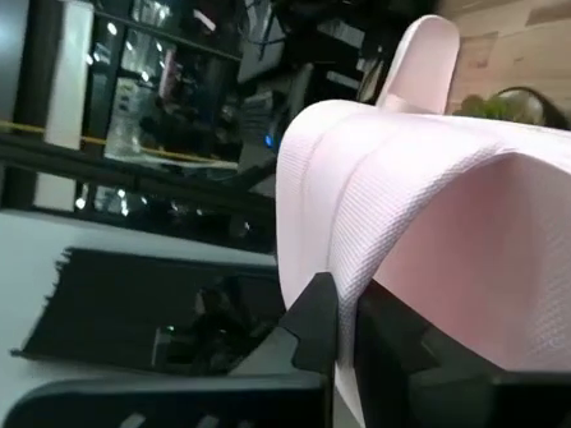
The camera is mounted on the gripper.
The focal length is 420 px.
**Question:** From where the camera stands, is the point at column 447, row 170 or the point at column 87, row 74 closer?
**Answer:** The point at column 447, row 170

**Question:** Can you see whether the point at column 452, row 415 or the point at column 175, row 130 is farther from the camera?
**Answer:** The point at column 175, row 130

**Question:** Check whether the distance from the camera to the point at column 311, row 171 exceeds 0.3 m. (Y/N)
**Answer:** N

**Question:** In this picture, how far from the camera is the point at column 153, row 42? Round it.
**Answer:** 3.28 m

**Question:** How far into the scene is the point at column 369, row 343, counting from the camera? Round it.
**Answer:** 0.08 m

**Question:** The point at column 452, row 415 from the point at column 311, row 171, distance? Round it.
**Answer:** 0.10 m

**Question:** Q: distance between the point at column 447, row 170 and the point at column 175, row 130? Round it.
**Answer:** 3.56 m

